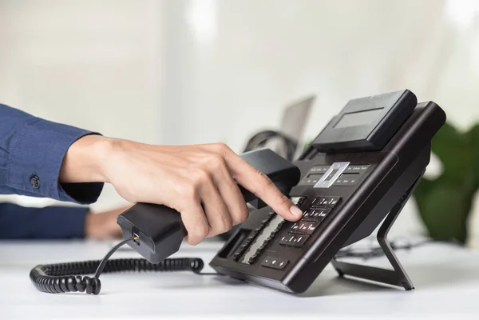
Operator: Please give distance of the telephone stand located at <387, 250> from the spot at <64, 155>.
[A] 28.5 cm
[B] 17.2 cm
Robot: A
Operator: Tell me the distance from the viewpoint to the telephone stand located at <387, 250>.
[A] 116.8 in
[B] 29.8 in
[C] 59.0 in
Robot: B
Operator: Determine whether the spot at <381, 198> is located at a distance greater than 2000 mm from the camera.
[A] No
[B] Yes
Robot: A
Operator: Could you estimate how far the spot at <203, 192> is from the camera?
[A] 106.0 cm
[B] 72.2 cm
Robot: B
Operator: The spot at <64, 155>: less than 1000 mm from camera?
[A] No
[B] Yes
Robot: B
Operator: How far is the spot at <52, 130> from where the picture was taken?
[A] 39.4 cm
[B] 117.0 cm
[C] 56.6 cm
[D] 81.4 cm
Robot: D
